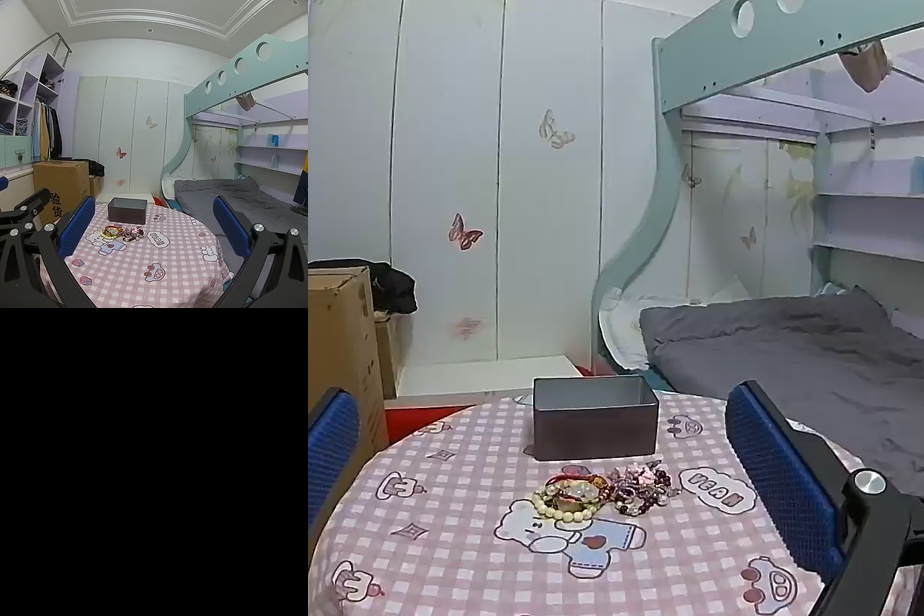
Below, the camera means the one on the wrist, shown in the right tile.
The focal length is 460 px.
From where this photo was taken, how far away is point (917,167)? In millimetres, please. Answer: Close to 1440mm.
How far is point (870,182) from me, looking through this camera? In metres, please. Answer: 1.780m, roughly.
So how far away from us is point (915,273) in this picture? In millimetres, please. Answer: I'd estimate 1621mm.
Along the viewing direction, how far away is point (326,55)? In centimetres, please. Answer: 124.5cm or so.
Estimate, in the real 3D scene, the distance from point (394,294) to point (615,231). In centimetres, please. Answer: About 86.1cm.
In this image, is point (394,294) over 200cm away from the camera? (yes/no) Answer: no
